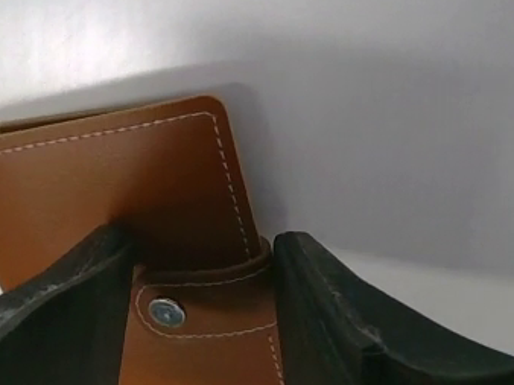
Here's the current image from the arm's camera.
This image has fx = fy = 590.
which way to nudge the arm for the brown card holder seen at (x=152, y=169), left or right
left
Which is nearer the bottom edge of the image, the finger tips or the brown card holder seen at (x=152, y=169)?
the finger tips
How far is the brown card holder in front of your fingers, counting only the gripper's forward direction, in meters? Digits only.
0.008
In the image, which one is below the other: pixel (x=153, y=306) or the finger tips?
pixel (x=153, y=306)
